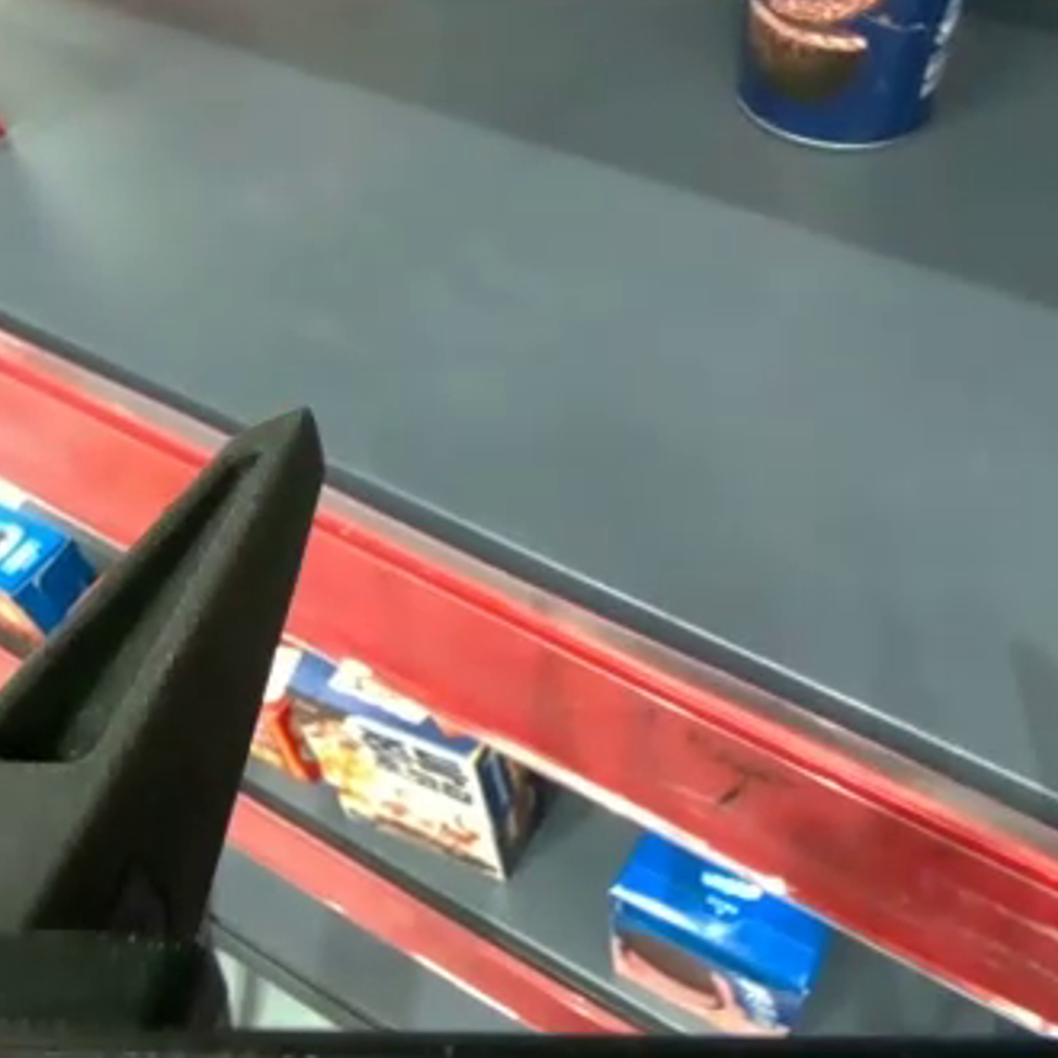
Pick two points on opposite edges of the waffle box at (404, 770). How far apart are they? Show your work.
True size ≈ 14.7 cm
Endpoints: (292, 699), (522, 845)
Apparent size = √((522 − 292)² + (845 − 699)²) = 272 px
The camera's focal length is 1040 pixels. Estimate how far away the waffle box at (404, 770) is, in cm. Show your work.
Depth = focal length × true size ÷ apparent size = 1040 × 14.7 ÷ 272 = 56.2 cm
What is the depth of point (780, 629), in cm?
25.8
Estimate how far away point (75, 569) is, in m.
0.648
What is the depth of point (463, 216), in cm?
34.9
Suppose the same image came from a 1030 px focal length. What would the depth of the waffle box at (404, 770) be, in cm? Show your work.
Depth = focal length × true size ÷ apparent size = 1030 × 14.7 ÷ 272 = 55.7 cm
